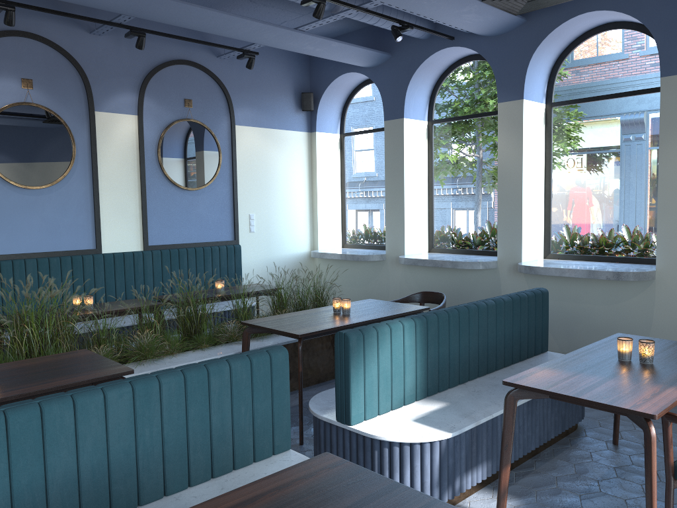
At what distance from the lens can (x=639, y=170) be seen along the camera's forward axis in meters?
5.72

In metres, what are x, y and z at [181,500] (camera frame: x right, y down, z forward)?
(-0.63, 0.99, 2.35)

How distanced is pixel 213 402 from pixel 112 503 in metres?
0.53

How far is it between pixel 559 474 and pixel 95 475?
263 centimetres

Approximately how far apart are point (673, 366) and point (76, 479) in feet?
9.34

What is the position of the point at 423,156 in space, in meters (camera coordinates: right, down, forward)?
(1.08, -1.24, 7.47)

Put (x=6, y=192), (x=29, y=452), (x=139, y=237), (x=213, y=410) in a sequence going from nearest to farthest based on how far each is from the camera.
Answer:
(x=29, y=452), (x=213, y=410), (x=6, y=192), (x=139, y=237)

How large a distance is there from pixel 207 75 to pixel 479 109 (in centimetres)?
333

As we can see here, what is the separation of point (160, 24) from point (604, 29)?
4.81 m

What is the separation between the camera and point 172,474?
7.82 ft

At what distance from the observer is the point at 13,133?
18.8ft

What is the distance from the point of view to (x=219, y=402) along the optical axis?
2.52m

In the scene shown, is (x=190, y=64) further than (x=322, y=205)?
No

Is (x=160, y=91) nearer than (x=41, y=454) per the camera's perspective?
No

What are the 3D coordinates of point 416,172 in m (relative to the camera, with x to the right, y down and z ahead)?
(0.99, -1.02, 7.39)

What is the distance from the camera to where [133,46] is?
6552 mm

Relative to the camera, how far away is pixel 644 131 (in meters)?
5.67

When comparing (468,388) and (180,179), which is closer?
(468,388)

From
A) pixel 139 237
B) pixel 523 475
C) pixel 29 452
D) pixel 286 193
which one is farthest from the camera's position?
pixel 286 193

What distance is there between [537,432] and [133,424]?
8.29 ft

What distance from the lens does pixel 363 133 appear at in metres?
8.33

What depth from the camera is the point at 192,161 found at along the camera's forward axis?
7102mm

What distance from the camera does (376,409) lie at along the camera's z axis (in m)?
3.23
